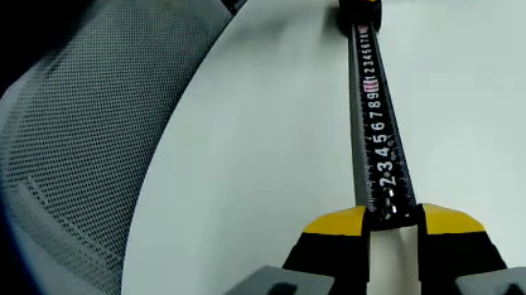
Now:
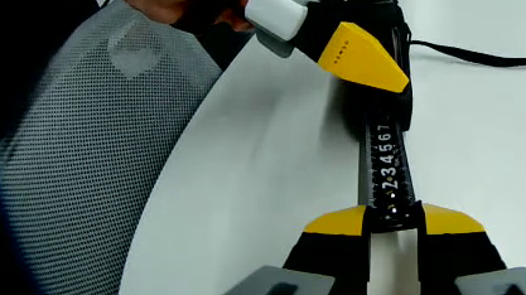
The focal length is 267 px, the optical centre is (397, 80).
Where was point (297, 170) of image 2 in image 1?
[303, 55]
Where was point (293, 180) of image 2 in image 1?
[301, 60]
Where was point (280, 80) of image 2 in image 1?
[284, 16]
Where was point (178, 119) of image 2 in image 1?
[199, 49]
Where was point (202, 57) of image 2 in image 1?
[216, 3]
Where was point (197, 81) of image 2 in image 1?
[211, 24]
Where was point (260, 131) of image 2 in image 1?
[273, 40]
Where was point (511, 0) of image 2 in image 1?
out of view
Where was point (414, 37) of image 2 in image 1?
out of view
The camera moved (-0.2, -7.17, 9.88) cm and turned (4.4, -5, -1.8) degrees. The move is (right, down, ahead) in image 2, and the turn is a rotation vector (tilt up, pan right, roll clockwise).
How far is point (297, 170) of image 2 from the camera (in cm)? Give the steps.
In image 1: (303, 55)
Lens distortion: too large to triangulate
Depth ≈ 17.0 cm
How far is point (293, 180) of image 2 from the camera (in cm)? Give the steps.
In image 1: (301, 60)
Lens distortion: too large to triangulate
Depth ≈ 16.3 cm
